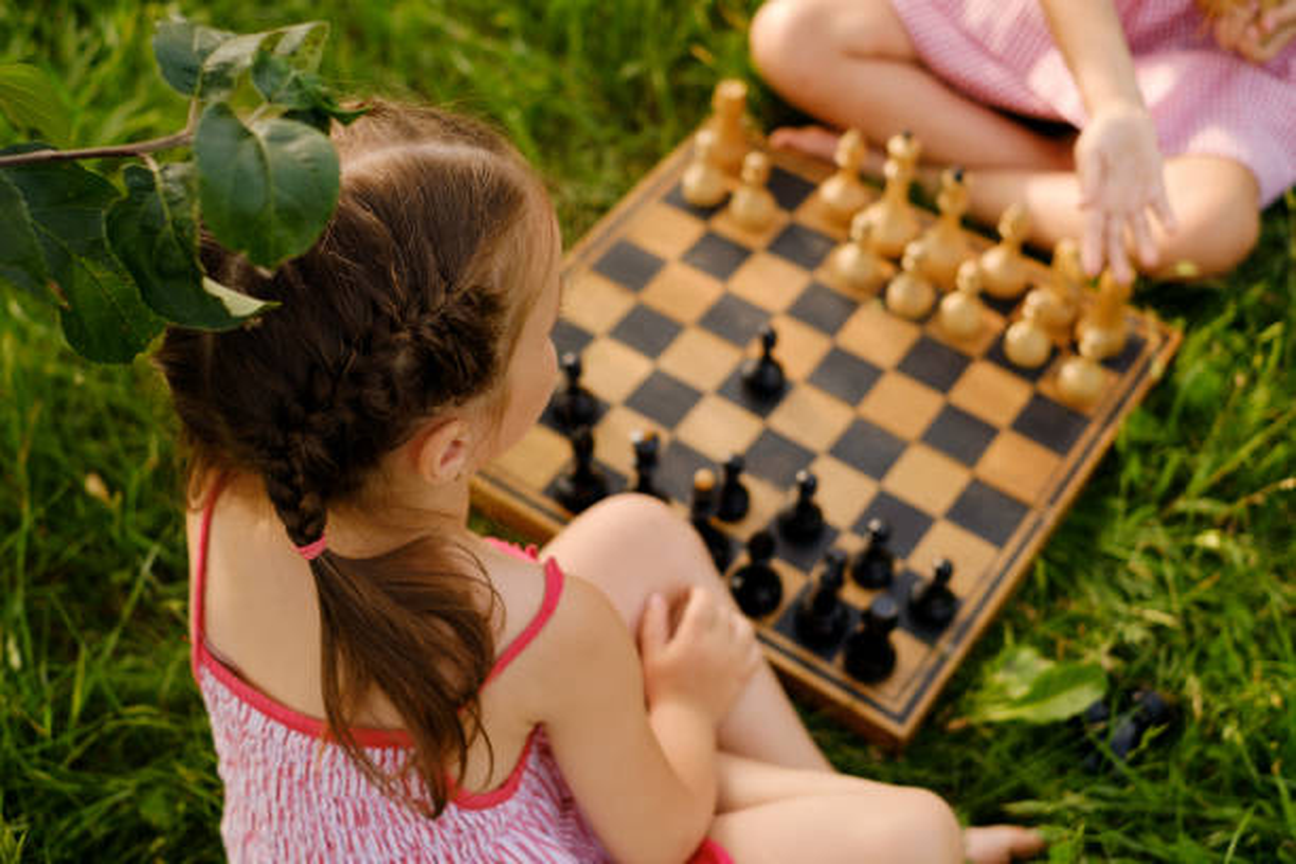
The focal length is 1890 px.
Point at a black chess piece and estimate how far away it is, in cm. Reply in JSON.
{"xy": [824, 604], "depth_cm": 94.7}
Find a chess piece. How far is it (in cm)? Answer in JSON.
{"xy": [896, 200], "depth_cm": 107.9}
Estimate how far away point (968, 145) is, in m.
1.156
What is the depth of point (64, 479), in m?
1.048
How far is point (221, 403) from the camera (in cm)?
69.3
